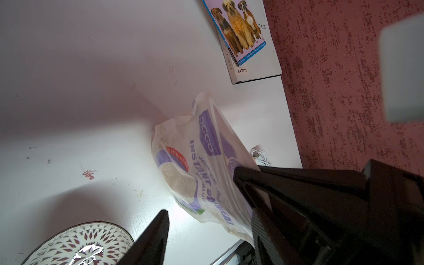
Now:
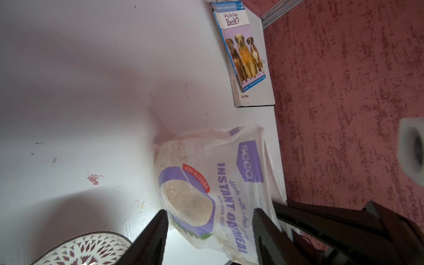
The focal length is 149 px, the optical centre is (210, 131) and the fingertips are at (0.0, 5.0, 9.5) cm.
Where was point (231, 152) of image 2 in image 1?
[196, 127]
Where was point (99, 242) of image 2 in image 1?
[100, 230]
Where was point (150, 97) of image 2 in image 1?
[134, 87]
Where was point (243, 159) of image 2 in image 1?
[203, 133]
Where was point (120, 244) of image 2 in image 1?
[118, 231]
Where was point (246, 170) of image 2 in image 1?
[208, 144]
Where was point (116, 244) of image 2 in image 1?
[115, 231]
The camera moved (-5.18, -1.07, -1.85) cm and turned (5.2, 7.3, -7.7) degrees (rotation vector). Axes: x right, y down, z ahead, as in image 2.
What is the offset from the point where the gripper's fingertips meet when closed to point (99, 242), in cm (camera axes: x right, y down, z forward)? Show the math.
Match in image 1: (100, 230)
Lens distortion: small
Without the rotation = (100, 230) rotated by (-5.2, -7.3, 7.7) degrees = (41, 244)
Parallax in x = 41 - 99 = -58 px
Pixels from centre = 41 - 210 = -169 px
Depth = (focal length * move right - pixels from centre * move ahead) / parallax = (149 * (-5.18) - (-169) * (-1.85)) / (-58) = (-771.82 - 312.65) / (-58) = -1084.47 / (-58) = 18.7 cm
Right of the camera: about -14.0 cm
Down from the camera: about 13.1 cm
Offset = (right, down, depth) - fingertips = (-14.0, 13.1, 18.7) - (0.0, 5.0, 9.5) = (-14.0, 8.1, 9.2) cm
Would closing now pinch that exact spot? no
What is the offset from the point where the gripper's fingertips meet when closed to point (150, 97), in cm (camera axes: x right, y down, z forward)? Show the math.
Match in image 1: (134, 87)
Lens distortion: small
Without the rotation = (134, 87) rotated by (-5.2, -7.3, 7.7) degrees = (117, 87)
Parallax in x = 117 - 150 = -33 px
Pixels from centre = 117 - 210 = -93 px
Depth = (focal length * move right - pixels from centre * move ahead) / parallax = (149 * (-5.18) - (-93) * (-1.85)) / (-33) = (-771.82 - 172.05) / (-33) = -943.87 / (-33) = 28.6 cm
Right of the camera: about -11.6 cm
Down from the camera: about -6.2 cm
Offset = (right, down, depth) - fingertips = (-11.6, -6.2, 28.6) - (0.0, 5.0, 9.5) = (-11.6, -11.2, 19.1) cm
Would closing now pinch that exact spot? no
